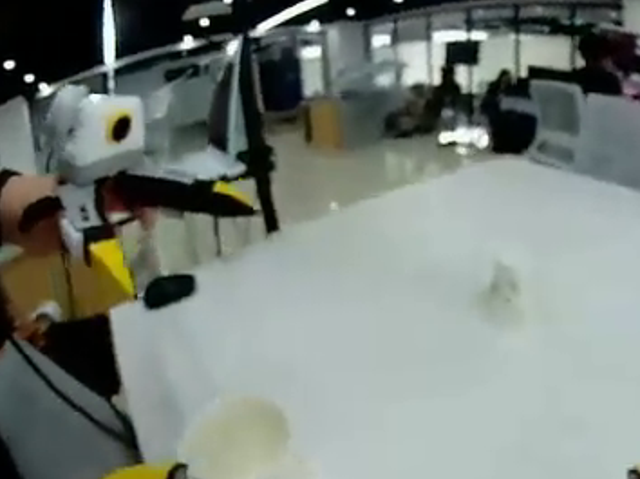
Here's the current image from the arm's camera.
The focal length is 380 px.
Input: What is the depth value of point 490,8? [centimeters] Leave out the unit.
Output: 467.9
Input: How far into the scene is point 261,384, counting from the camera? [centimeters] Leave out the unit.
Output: 39.5
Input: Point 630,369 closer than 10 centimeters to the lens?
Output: no
